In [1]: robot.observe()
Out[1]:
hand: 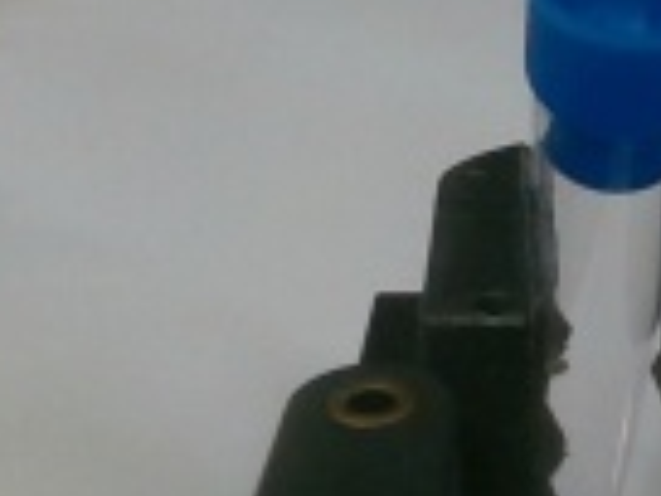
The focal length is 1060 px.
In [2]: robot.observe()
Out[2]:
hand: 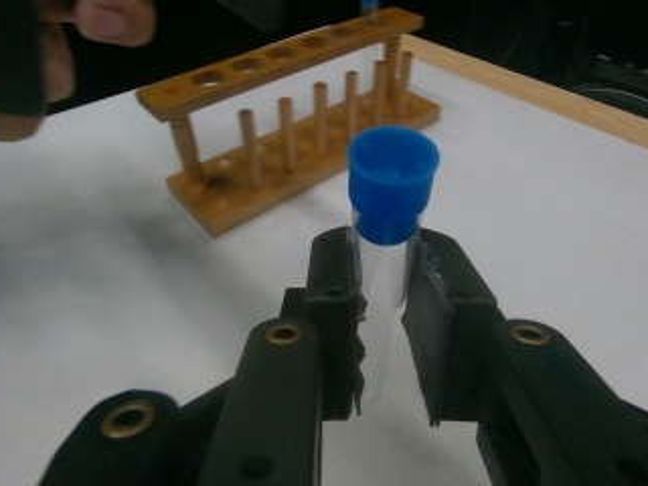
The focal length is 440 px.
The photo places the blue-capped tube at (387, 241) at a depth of 3 inches.
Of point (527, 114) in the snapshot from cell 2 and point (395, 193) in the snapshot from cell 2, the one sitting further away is point (527, 114) in the snapshot from cell 2.
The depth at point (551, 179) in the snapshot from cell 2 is 13 inches.
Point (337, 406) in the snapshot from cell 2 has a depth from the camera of 3 inches.
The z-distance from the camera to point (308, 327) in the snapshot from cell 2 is 3 inches.
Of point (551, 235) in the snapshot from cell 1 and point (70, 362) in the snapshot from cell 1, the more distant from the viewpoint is point (70, 362) in the snapshot from cell 1.
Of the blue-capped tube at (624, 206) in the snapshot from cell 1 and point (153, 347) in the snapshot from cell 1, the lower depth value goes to the blue-capped tube at (624, 206) in the snapshot from cell 1.
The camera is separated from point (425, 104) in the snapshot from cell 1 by 14 inches.
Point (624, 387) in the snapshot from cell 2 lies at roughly 9 inches from the camera.
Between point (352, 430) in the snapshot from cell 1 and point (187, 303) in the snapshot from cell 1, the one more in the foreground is point (352, 430) in the snapshot from cell 1.
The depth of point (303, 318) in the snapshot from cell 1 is 12 inches.
